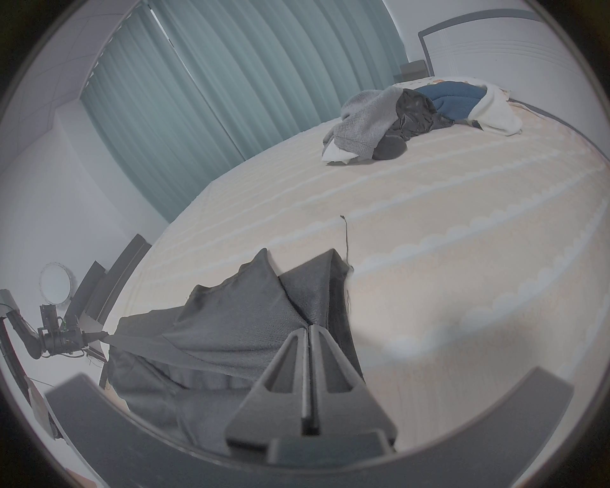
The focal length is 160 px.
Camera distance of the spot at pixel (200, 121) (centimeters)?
Approximately 114.9 cm

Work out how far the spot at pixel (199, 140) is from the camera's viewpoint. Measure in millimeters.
Approximately 1278 mm

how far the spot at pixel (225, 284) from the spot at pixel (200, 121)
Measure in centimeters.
Approximately 175.1 cm

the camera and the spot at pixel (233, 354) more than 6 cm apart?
Yes

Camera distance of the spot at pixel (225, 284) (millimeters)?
Approximately 210 mm

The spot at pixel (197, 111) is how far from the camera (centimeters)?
Approximately 108.2 cm

